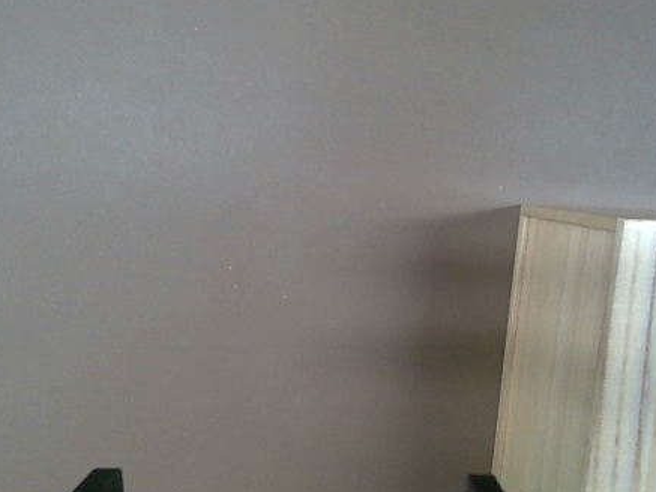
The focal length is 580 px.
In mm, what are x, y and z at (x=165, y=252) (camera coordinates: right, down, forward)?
(-173, 8, 621)

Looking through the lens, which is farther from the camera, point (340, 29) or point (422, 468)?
point (422, 468)

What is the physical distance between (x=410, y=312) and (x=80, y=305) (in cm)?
35.8

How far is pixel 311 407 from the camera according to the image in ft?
2.116

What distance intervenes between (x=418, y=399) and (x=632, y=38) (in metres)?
0.447

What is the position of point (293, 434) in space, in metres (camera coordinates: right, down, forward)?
(-0.039, 0.214, 0.647)

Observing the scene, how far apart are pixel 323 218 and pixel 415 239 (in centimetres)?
10.1

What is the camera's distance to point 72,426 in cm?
63.7

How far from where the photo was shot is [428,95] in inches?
24.19

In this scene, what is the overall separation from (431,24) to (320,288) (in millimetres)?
295

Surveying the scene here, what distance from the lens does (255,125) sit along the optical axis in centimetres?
61.1

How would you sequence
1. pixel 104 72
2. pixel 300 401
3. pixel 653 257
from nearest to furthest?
pixel 653 257, pixel 104 72, pixel 300 401

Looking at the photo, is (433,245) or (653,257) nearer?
(653,257)

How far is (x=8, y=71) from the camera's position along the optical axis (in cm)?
59.7

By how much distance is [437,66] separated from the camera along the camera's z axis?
0.612 meters

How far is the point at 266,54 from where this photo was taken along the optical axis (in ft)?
1.983

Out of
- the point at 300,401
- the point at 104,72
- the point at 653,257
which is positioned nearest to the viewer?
the point at 653,257

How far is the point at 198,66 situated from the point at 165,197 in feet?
0.449

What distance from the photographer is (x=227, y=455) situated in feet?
2.123

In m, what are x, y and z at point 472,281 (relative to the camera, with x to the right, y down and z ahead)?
(0.158, 0.039, 0.636)

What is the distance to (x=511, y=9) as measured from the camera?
609 millimetres

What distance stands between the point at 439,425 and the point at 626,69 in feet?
1.423

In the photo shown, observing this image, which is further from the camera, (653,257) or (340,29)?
(340,29)
